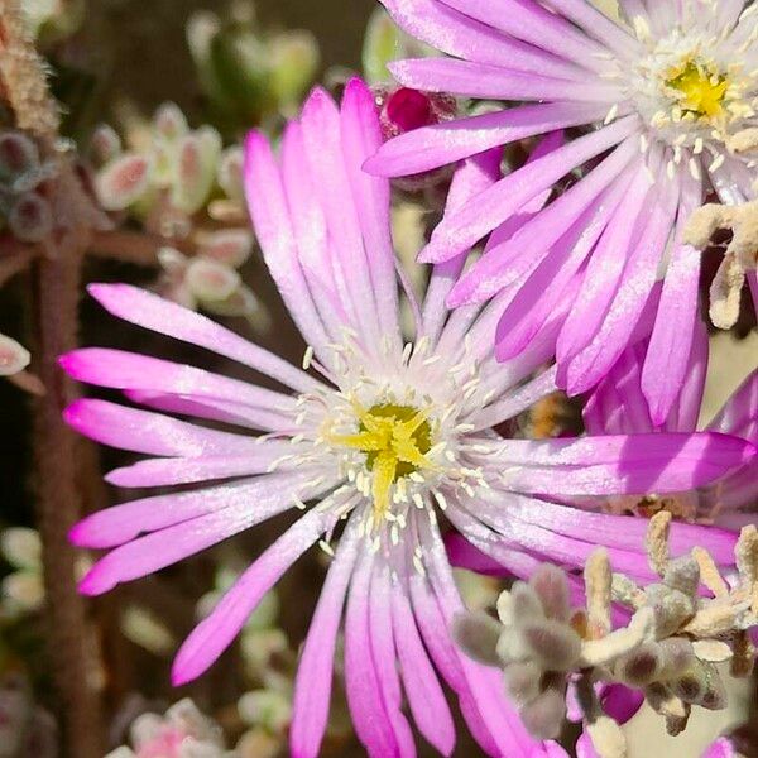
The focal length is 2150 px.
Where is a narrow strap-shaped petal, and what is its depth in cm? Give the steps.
Position in the image: (370, 200)
Opposite edges: (353, 78), (393, 344)
Size in pixels = sqrt((393 - 353)^2 + (344 - 78)^2) = 269 px
Real size: about 1.5 cm
Depth = focal length * real size / size in pixels = 2150 * 1.5 / 269 = 12.0 cm
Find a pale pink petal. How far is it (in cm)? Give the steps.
Position in the image: (193, 507)
Opposite edges: (70, 535), (315, 476)
Size in pixels = sqrt((315 - 70)^2 + (535 - 476)^2) = 252 px
Real size: about 1.5 cm
Depth = focal length * real size / size in pixels = 2150 * 1.5 / 252 = 12.8 cm
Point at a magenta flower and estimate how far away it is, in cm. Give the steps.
Position in the image: (360, 449)
Opposite edges: (249, 140), (557, 752)
Size in pixels = sqrt((557 - 249)^2 + (752 - 140)^2) = 685 px
Real size: about 4.0 cm
Depth = focal length * real size / size in pixels = 2150 * 4.0 / 685 = 12.6 cm
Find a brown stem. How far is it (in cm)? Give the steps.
Position in the image: (61, 505)
Opposite edges: (49, 259), (76, 756)
Size in pixels = sqrt((76 - 49)^2 + (756 - 259)^2) = 498 px
Real size: about 3.3 cm
Depth = focal length * real size / size in pixels = 2150 * 3.3 / 498 = 14.2 cm
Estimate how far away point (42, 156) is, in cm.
13.5
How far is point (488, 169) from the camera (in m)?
0.121
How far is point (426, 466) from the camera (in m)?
0.125
